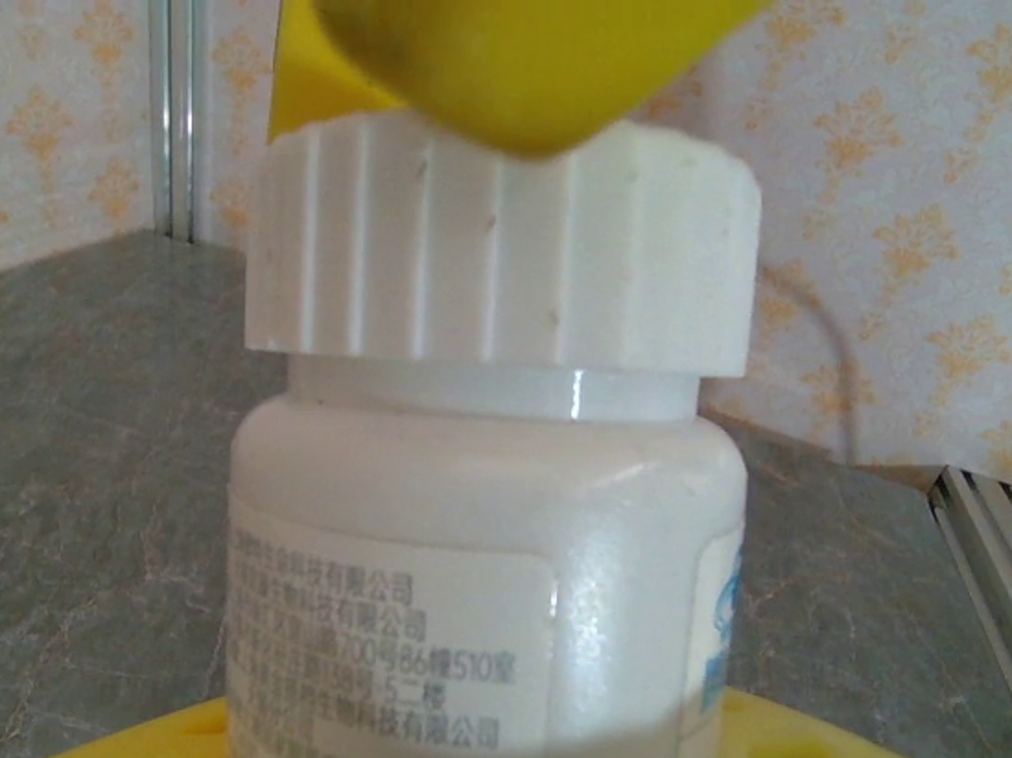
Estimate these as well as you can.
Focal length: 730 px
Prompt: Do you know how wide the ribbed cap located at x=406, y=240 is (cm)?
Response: 1.4 cm

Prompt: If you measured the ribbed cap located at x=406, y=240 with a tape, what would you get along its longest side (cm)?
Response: 4.1 cm

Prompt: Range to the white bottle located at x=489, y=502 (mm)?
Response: 49 mm

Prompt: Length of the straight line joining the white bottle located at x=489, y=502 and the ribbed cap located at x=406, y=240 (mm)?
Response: 19 mm

